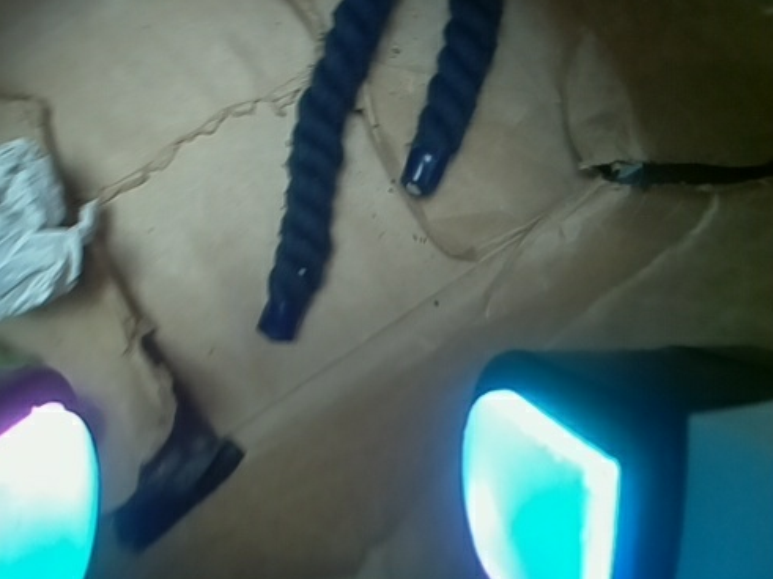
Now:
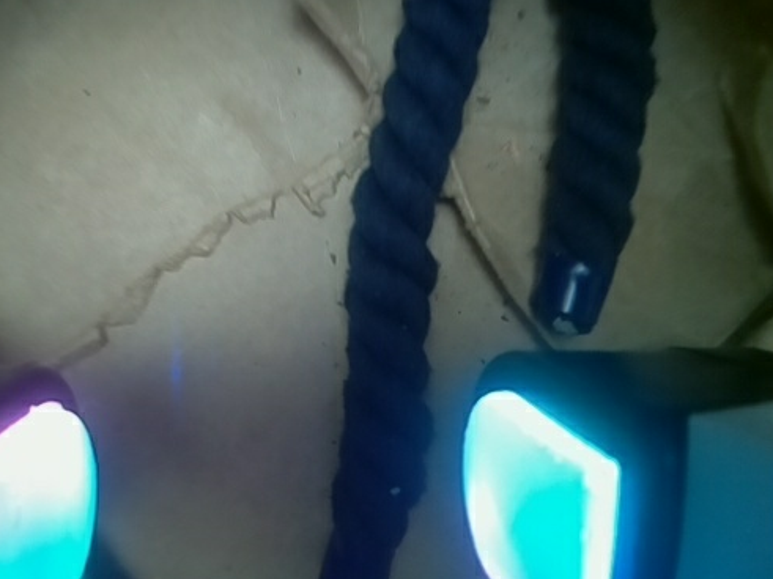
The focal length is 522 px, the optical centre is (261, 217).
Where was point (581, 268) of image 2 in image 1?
[428, 156]
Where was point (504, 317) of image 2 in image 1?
[391, 190]
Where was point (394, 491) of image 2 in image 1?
[303, 274]
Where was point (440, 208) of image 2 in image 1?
[355, 117]
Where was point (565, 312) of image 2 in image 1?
[414, 180]
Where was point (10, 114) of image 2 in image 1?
[98, 37]
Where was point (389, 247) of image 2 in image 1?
[316, 134]
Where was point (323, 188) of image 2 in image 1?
[285, 98]
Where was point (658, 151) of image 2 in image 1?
[505, 92]
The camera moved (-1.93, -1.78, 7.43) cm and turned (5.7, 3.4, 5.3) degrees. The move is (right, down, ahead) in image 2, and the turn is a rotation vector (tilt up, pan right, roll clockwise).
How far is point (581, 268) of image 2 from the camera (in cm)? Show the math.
Match in image 1: (428, 156)
Lens distortion: too large to triangulate
Estimated depth ~ 9.7 cm
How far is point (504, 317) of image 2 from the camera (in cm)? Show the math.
Match in image 1: (391, 190)
Lens distortion: small
With the camera's turn undone = (391, 190) rotated by (-5.7, -3.4, -5.3) degrees = (358, 232)
Shift in x = 358 - 504 = -146 px
Pixels from centre = 358 - 261 = 97 px
Depth = (focal length * move right - pixels from centre * move ahead) / shift = (522 * (-1.93) - 97 * 7.43) / (-146) = (-1007.46 - 720.71) / (-146) = -1728.17 / (-146) = 11.8 cm
